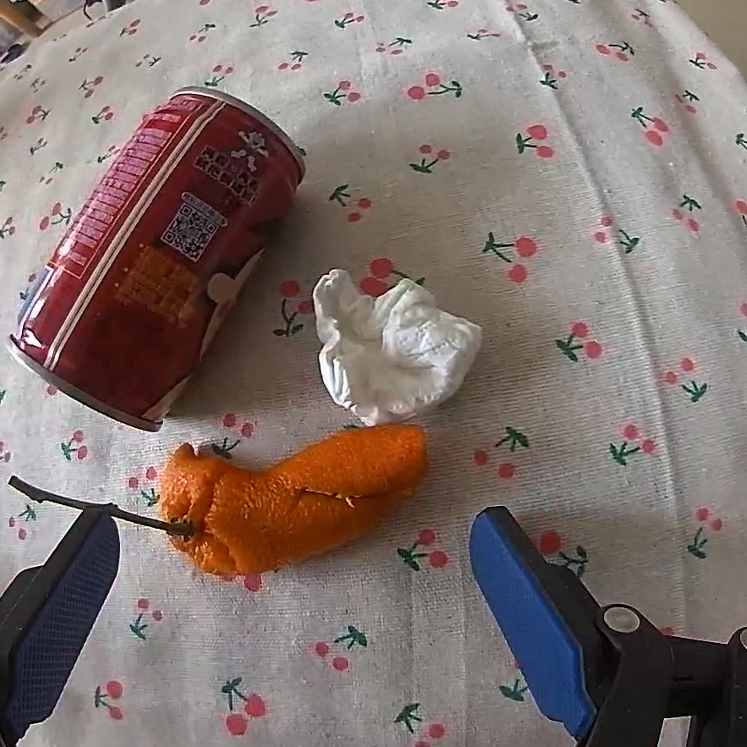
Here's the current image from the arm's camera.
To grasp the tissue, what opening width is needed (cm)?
4.0 centimeters
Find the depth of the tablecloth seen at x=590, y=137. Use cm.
13.5 centimeters
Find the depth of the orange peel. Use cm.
11.7 centimeters
